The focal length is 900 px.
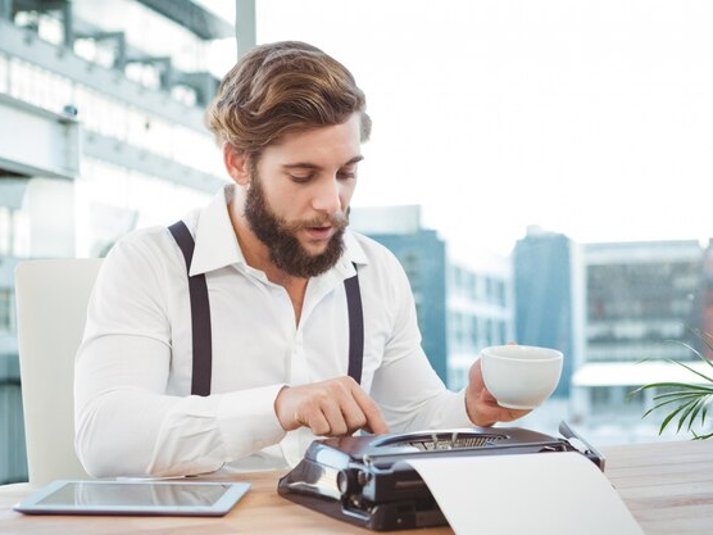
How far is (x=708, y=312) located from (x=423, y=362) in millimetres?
2583

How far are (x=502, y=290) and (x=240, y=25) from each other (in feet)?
5.41

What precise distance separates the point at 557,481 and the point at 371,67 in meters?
2.99

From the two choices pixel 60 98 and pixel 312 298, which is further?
pixel 60 98

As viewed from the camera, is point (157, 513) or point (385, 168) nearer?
point (157, 513)

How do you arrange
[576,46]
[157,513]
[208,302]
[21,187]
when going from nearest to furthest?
1. [157,513]
2. [208,302]
3. [21,187]
4. [576,46]

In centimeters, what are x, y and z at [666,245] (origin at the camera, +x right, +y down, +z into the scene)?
(135, -10, 396)

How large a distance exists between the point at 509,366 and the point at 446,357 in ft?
9.66

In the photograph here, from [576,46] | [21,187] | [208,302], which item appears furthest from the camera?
[576,46]

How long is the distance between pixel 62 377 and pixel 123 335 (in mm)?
221

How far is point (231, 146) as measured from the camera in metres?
1.65

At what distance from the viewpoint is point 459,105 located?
377cm

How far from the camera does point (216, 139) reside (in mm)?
1724

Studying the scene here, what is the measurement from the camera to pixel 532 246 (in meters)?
3.93

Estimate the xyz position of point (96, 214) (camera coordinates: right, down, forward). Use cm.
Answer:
(-96, -20, 334)

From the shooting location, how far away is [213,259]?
1545mm

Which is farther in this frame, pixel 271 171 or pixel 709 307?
pixel 709 307

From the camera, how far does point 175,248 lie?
5.08ft

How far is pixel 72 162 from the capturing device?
3309 mm

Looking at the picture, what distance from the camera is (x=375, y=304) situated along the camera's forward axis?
1.73 metres

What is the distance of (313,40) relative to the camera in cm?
369

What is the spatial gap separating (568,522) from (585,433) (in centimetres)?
344

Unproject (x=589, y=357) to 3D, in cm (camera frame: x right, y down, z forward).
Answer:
(105, 41, 409)
